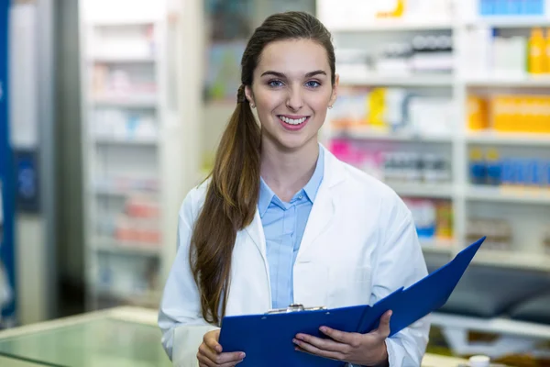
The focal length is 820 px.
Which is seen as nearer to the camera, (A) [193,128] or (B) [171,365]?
(B) [171,365]

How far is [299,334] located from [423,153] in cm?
459

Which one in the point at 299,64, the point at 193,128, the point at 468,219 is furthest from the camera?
the point at 193,128

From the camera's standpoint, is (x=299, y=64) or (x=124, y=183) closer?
(x=299, y=64)

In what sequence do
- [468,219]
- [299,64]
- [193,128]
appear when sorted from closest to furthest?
[299,64] < [468,219] < [193,128]

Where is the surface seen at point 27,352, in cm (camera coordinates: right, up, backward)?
(-66, -45, -216)

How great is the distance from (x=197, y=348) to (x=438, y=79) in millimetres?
4117

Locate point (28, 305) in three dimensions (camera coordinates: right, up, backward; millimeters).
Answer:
(-1903, -939, -6324)

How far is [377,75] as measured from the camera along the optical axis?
586 cm

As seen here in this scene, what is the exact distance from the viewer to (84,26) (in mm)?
6555

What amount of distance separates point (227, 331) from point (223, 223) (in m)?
0.41

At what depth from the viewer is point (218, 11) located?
7152 mm

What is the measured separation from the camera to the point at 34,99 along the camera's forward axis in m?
5.92

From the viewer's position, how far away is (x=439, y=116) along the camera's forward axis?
5.68 meters

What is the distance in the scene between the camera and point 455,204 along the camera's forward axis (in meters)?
5.60

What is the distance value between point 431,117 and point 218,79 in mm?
2191

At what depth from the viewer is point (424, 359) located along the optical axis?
7.25 ft

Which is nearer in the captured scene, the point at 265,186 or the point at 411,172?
the point at 265,186

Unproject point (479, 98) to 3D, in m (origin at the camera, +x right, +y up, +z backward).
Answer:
(1.41, 0.58, -5.61)

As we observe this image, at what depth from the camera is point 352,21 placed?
5.96m

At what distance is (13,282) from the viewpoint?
525cm

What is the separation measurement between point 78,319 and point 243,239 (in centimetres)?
89

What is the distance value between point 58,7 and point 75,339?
15.7 ft
